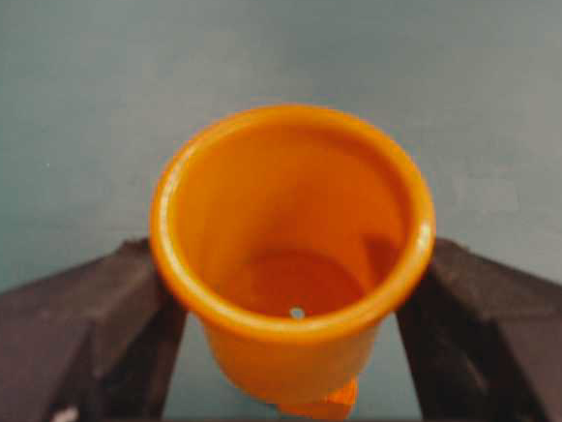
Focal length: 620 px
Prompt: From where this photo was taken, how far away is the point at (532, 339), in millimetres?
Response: 76 millimetres

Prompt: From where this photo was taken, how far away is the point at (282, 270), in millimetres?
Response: 161 millimetres

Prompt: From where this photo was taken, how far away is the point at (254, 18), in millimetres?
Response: 318 millimetres

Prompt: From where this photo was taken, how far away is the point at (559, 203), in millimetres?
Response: 266 millimetres

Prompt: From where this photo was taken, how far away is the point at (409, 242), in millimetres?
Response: 112 millimetres

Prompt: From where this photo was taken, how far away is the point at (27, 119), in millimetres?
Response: 274 millimetres

